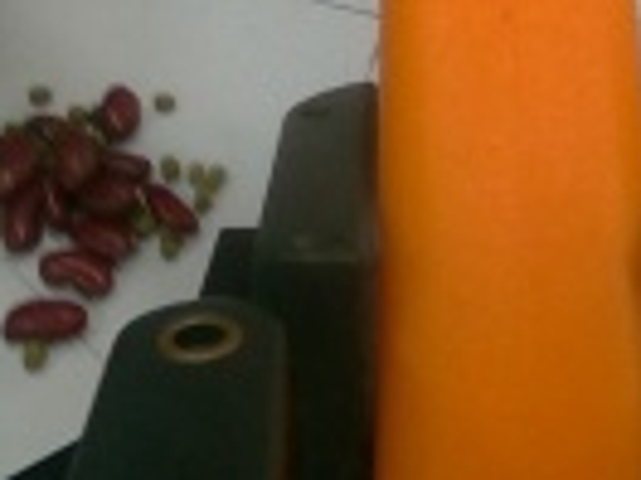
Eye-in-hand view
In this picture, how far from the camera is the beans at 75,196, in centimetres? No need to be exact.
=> approx. 23 centimetres
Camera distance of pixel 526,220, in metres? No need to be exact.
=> approx. 0.08 metres
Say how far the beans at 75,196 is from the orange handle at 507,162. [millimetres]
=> approx. 154 millimetres
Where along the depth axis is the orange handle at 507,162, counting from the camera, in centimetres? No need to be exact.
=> approx. 9 centimetres
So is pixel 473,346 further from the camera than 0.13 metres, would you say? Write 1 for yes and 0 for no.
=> 0
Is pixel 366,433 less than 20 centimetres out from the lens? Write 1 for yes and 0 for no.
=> 1
